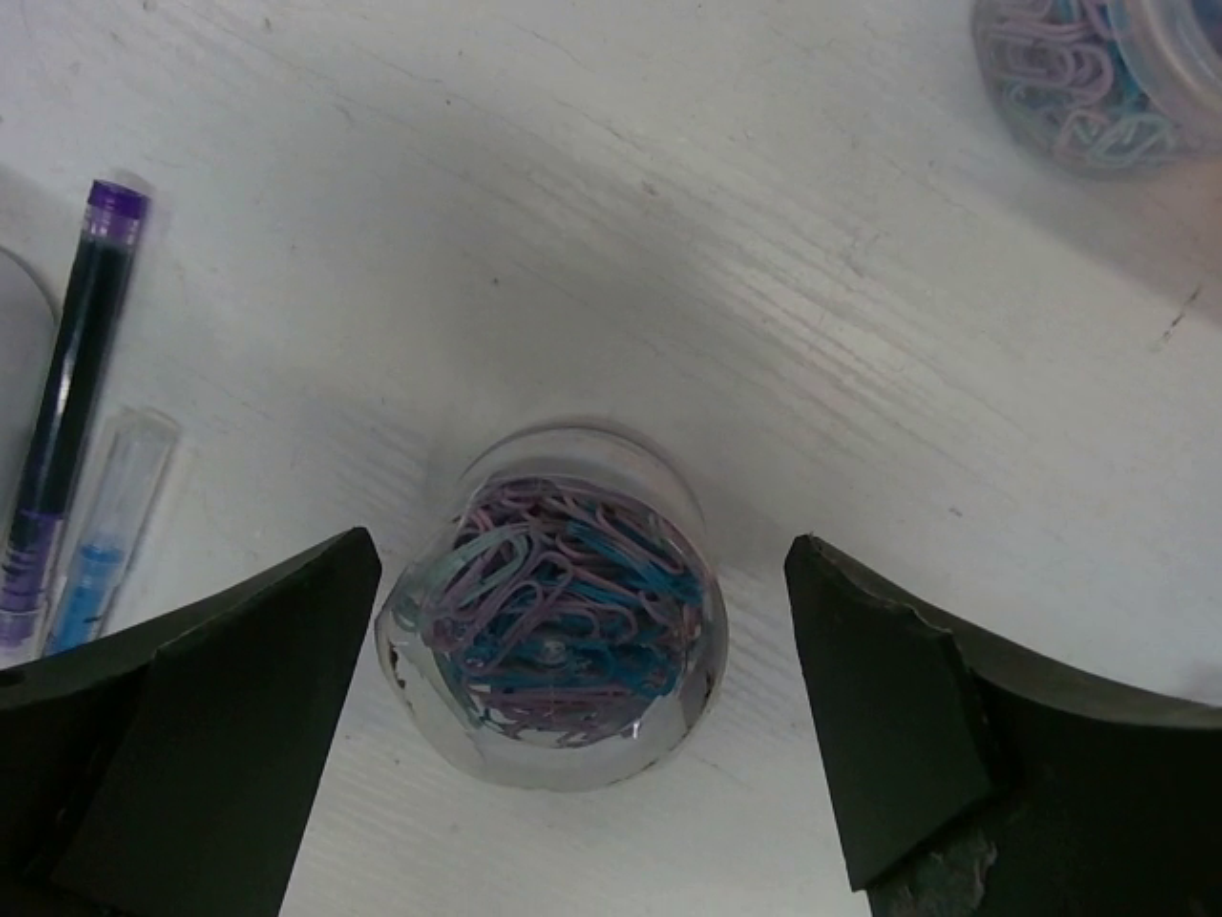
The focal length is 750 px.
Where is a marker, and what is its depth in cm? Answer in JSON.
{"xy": [117, 211], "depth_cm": 15.4}
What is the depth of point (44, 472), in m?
0.168
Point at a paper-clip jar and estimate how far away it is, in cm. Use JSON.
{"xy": [554, 631], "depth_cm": 13.0}
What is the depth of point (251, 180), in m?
0.157
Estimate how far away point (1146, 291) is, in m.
0.156
